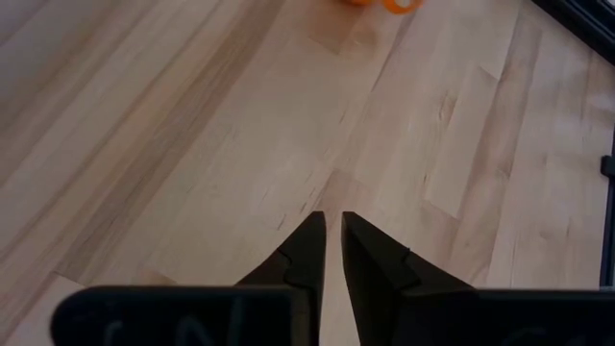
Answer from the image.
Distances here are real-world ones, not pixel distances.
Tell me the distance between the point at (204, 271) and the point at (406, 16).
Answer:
Roughly 13.2 in
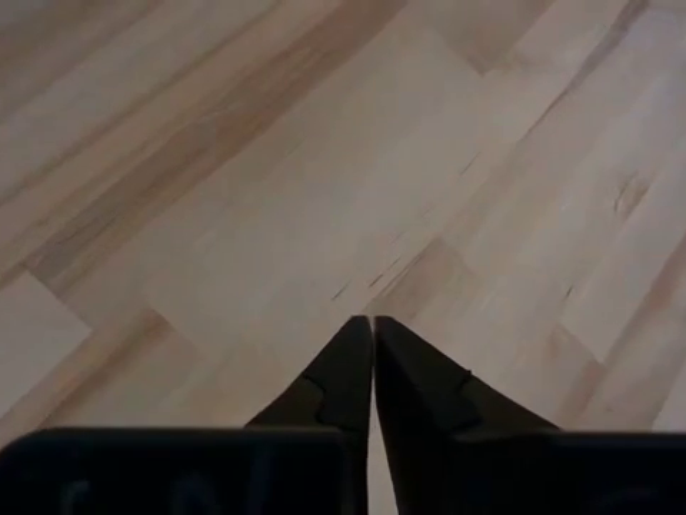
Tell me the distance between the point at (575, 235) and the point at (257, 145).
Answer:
Roughly 8.3 in
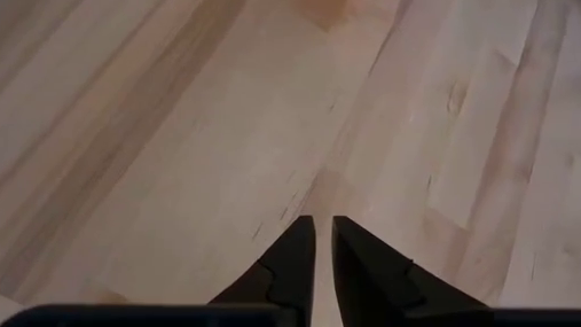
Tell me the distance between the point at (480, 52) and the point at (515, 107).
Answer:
Roughly 2.5 in
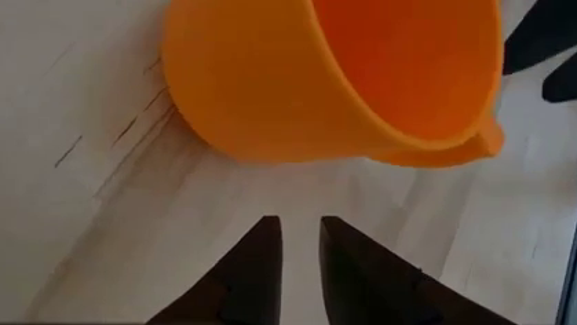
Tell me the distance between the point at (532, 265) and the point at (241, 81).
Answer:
Roughly 12.0 in
